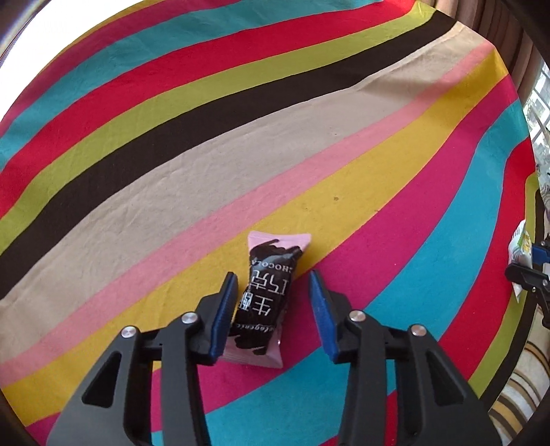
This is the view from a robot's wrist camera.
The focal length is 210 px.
the spot at pixel <194, 271> camera range (mm): 127
the spot at pixel <102, 152> depth value (mm): 137
the spot at pixel <215, 299> range from camera (mm): 89
depth reading for the spot at pixel <198, 96> (mm): 172
the spot at pixel <408, 294> depth (mm): 118
the spot at pixel <312, 375>–the spot at pixel <408, 294> distance (mm): 83
camera-to-spot at pixel <349, 159> distance (mm): 164
the spot at pixel <215, 299> ↔ the spot at pixel <102, 152> distance (mm): 171
